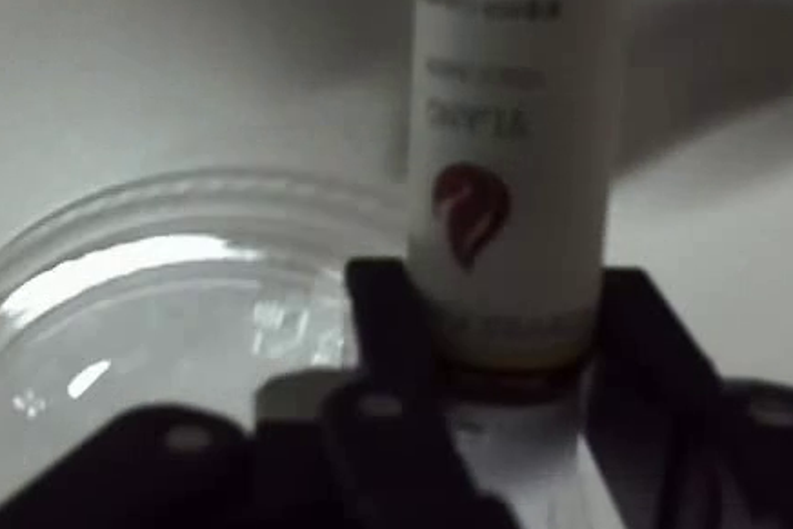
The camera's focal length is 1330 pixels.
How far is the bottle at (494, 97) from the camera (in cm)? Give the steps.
Physical size ≈ 2.3 cm
Edges: (409, 92), (616, 105)
Size in the image = √((616 − 409)² + (105 − 92)²) = 207 px
Distance = focal length × physical size / size in the image = 1330 × 2.3 / 207 = 14.8 cm
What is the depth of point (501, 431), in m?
0.156
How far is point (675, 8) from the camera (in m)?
0.200
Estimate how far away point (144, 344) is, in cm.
22.3
